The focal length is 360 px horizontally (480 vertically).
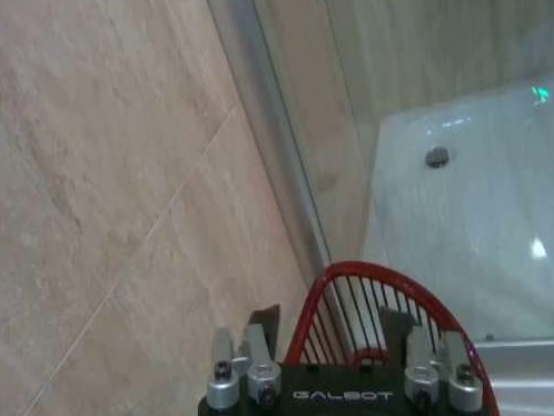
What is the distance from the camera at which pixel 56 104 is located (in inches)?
9.47

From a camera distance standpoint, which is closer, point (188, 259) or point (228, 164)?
point (188, 259)

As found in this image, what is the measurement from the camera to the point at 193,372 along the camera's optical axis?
0.319 m

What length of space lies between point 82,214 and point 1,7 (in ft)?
0.318

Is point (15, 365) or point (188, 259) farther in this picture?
point (188, 259)

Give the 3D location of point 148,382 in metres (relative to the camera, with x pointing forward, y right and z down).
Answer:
(0.282, -0.095, 0.097)

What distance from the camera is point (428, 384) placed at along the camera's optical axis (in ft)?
0.382

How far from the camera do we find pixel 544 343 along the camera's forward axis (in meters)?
0.471

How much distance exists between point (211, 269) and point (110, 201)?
0.109m

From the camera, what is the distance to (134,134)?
0.947ft

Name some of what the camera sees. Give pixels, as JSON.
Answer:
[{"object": "hamper", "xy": [397, 286]}]

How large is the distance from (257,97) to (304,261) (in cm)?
17.8

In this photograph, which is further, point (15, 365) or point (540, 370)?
point (540, 370)

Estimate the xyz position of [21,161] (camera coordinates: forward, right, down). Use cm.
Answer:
(22.1, -14.4, -2.0)

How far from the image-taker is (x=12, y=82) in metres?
0.221

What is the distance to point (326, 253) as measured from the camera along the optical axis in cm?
49.4

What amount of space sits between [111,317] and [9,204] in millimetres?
81

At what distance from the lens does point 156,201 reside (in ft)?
0.984
